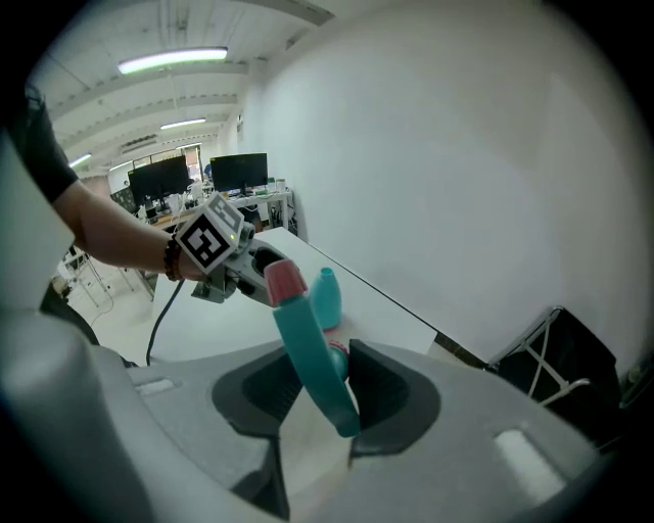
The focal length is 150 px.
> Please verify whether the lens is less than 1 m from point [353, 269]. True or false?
False
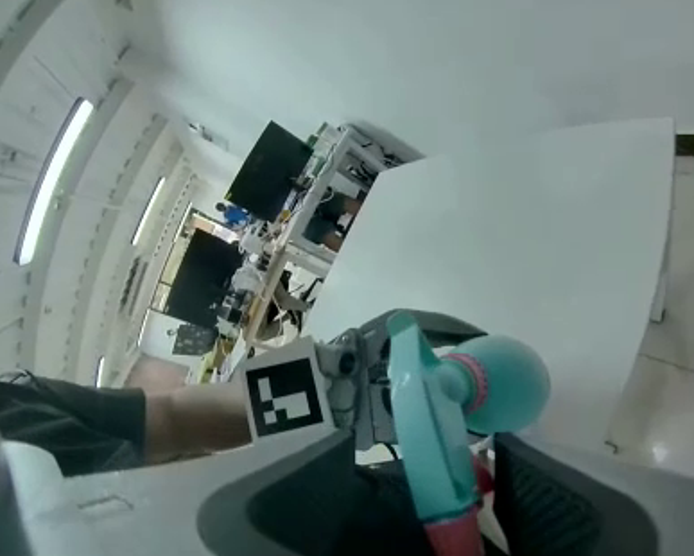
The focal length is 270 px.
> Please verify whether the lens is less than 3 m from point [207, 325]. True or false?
True
